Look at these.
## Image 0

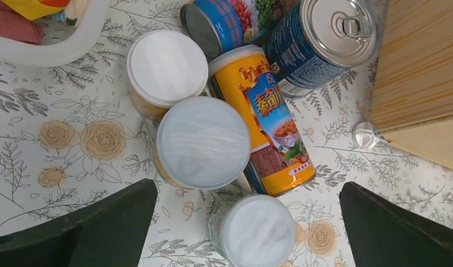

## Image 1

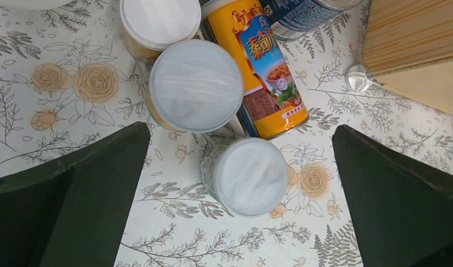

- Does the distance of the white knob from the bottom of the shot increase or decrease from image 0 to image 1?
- increase
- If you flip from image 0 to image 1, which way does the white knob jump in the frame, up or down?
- up
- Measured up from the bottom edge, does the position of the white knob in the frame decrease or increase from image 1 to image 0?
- decrease
